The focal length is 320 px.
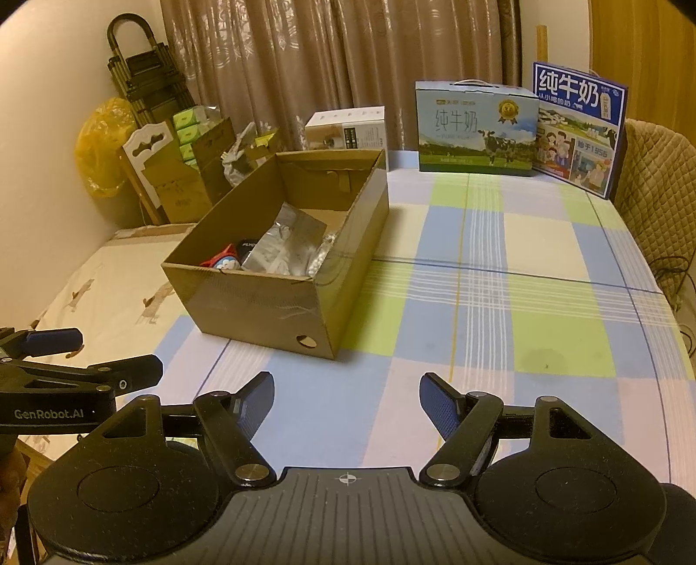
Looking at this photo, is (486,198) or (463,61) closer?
(486,198)

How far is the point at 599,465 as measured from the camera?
4.8 centimetres

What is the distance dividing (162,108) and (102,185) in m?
0.632

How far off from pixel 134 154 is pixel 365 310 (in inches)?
54.26

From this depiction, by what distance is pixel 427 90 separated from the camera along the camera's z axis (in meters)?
0.550

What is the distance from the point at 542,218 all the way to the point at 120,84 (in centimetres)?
194.3

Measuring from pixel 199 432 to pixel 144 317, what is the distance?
1012 millimetres

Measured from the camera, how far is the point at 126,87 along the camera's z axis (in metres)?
1.133

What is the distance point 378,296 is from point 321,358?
121 millimetres

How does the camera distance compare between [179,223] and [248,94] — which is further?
[248,94]

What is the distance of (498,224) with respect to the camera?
52.5 cm

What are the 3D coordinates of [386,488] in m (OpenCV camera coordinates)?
(0.007, 0.035, 0.053)

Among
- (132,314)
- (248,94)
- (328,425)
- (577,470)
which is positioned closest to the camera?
(577,470)

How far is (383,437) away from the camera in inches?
12.00

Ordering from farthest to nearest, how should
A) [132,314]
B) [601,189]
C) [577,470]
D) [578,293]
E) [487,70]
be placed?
1. [487,70]
2. [132,314]
3. [601,189]
4. [578,293]
5. [577,470]

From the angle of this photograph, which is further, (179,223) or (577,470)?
(179,223)

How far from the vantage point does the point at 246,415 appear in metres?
0.095

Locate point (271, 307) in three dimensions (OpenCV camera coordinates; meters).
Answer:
(-0.080, 0.007, 0.333)

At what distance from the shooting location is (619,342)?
321mm

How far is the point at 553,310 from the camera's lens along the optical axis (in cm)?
38.1

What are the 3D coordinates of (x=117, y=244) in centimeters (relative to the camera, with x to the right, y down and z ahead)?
(-113.2, -27.7, 128.7)

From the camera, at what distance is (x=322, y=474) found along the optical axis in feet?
0.186

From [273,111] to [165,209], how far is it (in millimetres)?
835
